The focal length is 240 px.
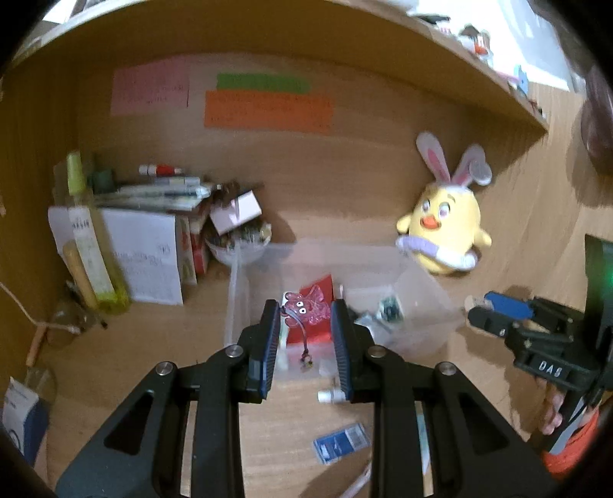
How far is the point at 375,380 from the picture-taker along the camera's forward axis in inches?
2.58

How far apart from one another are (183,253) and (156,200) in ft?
0.278

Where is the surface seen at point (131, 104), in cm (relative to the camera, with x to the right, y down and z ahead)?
(-28.2, -23.1, 24.6)

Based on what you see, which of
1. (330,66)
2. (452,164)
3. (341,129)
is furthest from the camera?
(452,164)

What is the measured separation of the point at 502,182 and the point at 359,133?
300mm

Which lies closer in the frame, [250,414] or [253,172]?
[250,414]

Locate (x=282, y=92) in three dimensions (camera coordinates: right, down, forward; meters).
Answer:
(-0.036, -0.243, 0.310)

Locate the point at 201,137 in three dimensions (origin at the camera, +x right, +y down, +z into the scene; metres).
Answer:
(-0.166, -0.175, 0.317)

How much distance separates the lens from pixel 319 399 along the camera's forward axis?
200 millimetres

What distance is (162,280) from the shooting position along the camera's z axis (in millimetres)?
263

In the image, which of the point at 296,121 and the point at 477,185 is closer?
the point at 296,121

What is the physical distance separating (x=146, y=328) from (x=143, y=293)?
5.7 centimetres

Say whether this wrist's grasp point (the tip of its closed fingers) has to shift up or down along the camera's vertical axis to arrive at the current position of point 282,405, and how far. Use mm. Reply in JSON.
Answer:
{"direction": "down", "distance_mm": 122}

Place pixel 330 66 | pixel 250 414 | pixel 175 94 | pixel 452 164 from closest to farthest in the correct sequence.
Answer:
pixel 250 414 < pixel 175 94 < pixel 330 66 < pixel 452 164

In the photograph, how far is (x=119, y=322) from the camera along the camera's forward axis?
0.754ft

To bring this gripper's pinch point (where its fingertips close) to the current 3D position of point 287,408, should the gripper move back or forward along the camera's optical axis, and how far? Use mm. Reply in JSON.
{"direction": "forward", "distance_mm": 62}

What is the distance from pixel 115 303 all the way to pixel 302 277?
275mm

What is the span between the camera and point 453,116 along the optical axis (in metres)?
0.375

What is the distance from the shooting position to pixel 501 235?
341 millimetres

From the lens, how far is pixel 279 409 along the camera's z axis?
19.1 centimetres

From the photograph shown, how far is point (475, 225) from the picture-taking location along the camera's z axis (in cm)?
34.6

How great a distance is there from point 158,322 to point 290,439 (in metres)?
0.213

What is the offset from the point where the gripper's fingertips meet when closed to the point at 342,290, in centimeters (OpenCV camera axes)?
(5.3, 2.8, 20.8)

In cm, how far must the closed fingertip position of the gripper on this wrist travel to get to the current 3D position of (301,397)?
14.0

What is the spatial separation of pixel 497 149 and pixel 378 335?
428 millimetres

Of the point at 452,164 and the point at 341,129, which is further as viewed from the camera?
the point at 452,164

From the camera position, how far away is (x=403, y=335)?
20.1 centimetres
